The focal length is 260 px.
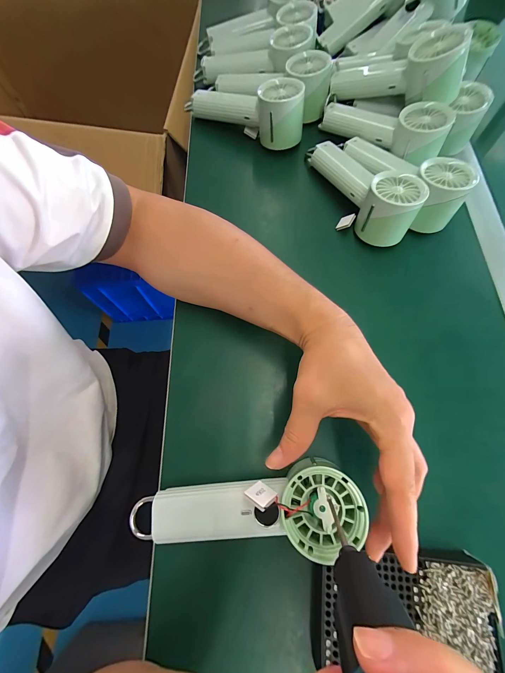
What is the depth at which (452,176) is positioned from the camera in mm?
306

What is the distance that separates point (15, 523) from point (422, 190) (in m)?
0.530

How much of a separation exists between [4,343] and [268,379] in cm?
24.3

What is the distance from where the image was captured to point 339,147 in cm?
38.0

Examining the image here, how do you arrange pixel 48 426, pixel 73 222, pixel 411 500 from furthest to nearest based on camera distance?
pixel 48 426 > pixel 73 222 > pixel 411 500

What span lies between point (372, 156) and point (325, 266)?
0.161 metres

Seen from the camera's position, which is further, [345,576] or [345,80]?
[345,80]

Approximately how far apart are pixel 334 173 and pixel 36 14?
40.53 inches

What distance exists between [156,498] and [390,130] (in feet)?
1.674

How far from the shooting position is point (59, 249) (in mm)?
230

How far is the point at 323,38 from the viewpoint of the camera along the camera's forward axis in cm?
43.8

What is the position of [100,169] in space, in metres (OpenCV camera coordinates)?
(-0.144, -0.159, 0.251)

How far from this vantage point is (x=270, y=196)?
37.7 cm

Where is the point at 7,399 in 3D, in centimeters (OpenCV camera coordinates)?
(-22.3, 5.8, 24.1)

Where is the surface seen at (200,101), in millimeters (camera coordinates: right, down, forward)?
(-80, -357, 403)

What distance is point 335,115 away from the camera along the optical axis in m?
0.393

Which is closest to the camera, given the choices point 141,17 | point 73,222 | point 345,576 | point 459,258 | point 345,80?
point 345,576

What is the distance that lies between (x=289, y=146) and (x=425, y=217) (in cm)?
21.8

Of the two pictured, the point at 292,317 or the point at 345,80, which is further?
the point at 345,80

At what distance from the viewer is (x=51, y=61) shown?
0.765 m

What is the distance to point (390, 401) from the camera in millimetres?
177

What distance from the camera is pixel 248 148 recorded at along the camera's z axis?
1.352ft
